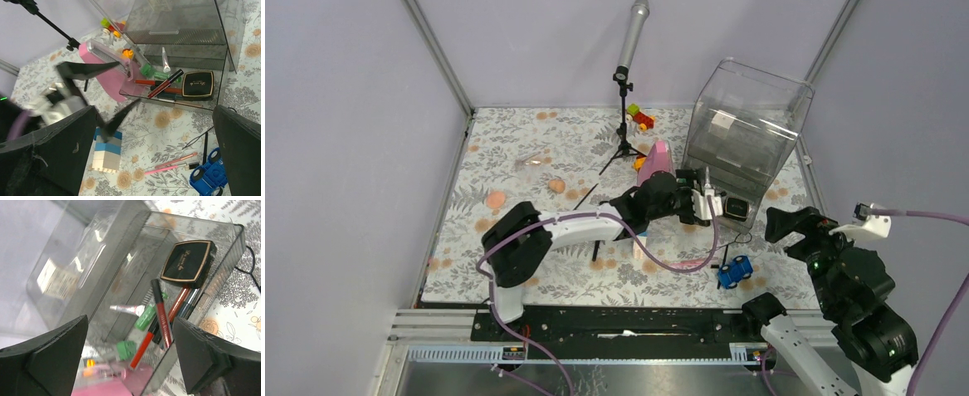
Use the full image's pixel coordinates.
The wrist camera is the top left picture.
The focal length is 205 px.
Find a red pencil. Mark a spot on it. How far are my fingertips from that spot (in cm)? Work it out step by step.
Where the fingertips would meet: at (154, 109), depth ≈ 14.9 cm
Red pencil: at (166, 83), depth ≈ 45.8 cm
Ahead = object depth − fingertip depth = 45.8 − 14.9 = 30.9 cm
Right of the fingertips ≈ 2.5 cm
Down from the fingertips ≈ -2.1 cm
Total distance = √(ahead² + right² + down²) = √(30.9² + 2.5² + (-2.1)²) = 31.1 cm
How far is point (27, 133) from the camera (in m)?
0.274
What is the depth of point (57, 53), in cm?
90.6
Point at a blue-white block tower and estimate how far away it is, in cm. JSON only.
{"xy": [105, 149], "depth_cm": 48.3}
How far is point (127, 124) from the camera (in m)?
0.562
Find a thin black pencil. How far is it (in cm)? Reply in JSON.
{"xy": [205, 142], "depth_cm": 44.3}
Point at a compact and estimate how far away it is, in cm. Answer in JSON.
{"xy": [198, 83], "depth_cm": 42.9}
